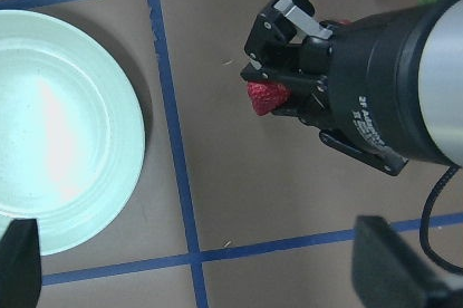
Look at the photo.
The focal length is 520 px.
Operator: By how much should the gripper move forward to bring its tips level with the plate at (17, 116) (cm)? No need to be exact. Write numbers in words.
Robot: Twenty-six centimetres
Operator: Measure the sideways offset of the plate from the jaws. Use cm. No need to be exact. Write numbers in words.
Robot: Left: thirteen centimetres
